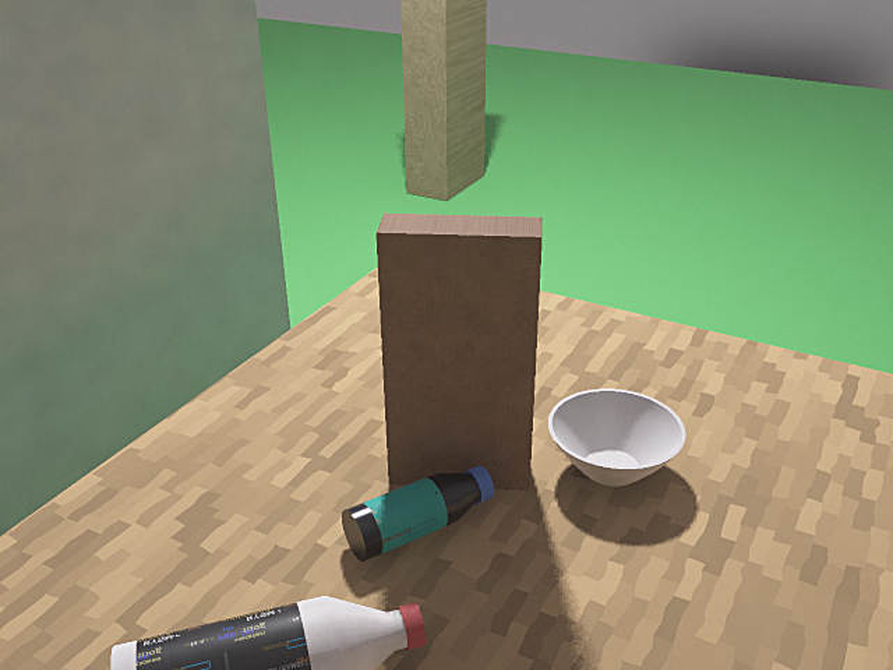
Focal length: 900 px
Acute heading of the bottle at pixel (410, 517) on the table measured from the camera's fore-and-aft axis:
59°
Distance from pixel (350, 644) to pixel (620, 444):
14 inches
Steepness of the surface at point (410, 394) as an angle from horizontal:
90°
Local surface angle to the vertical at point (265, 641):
72°
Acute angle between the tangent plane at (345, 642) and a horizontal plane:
48°
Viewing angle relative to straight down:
60°
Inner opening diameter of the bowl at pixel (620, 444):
5 inches
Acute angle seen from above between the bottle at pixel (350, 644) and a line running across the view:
18°
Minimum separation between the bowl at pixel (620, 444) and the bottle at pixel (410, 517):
3 inches
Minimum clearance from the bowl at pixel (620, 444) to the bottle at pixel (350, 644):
8 inches
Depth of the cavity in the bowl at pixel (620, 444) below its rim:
2 inches
